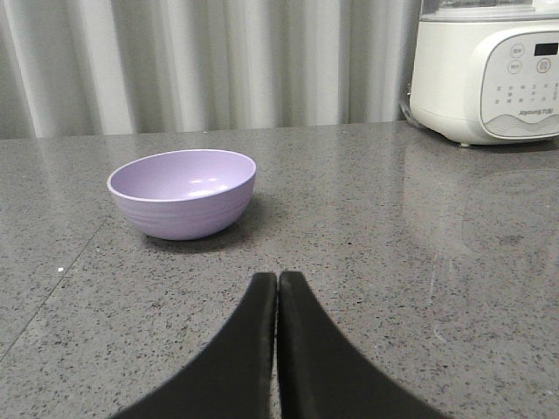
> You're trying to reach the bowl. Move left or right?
left
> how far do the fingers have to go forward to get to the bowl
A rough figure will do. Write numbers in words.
twenty-one centimetres
